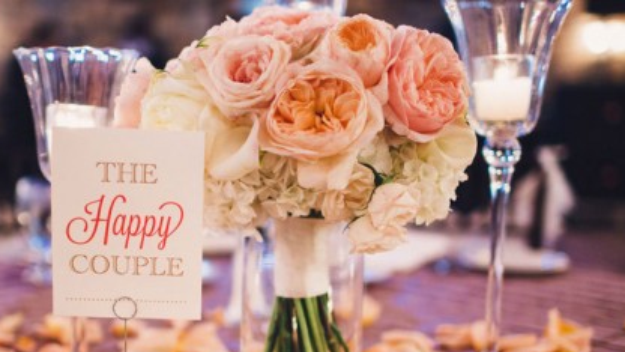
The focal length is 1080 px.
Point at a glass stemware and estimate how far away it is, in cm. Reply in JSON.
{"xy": [74, 107], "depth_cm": 85.9}
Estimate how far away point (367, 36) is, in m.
0.71
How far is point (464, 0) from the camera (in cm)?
86.5
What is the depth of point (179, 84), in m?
0.74
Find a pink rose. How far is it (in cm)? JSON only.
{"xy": [322, 122], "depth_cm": 70.0}
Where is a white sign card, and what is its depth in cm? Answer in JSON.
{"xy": [126, 221], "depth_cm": 74.9}
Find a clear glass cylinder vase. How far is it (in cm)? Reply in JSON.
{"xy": [302, 321], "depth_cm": 78.8}
